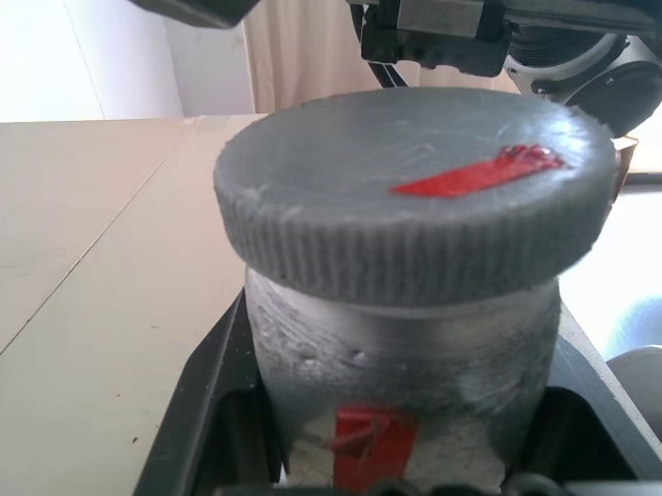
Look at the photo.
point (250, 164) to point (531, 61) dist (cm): 22.2
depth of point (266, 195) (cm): 5.5
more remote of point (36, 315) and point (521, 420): point (36, 315)
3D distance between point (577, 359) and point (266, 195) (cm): 5.6
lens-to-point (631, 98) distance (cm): 22.3
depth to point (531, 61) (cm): 22.3
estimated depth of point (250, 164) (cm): 6.2
